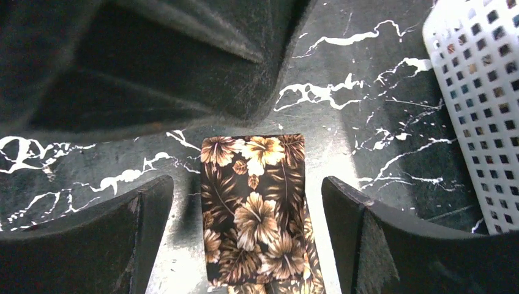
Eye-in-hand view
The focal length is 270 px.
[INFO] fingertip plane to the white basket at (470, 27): 8.8 cm
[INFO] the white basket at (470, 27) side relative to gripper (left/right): right
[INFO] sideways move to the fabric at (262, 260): 0.9 cm right
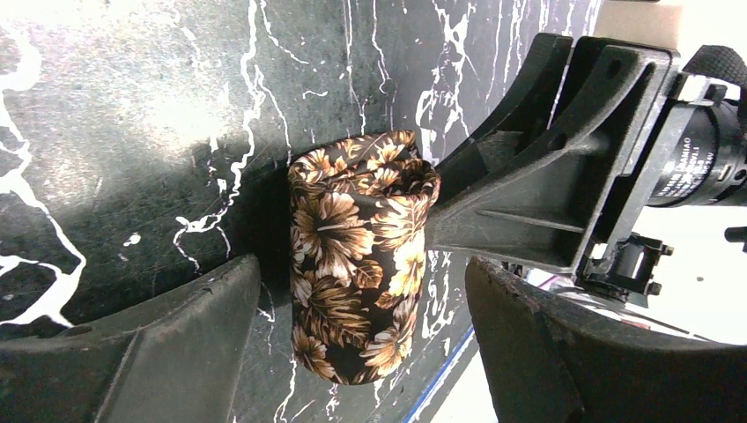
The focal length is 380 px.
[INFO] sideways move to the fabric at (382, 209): 0.7 cm right
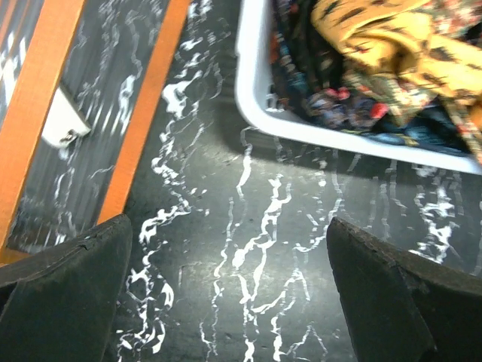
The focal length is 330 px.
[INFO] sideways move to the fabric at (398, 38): 12.9 cm right
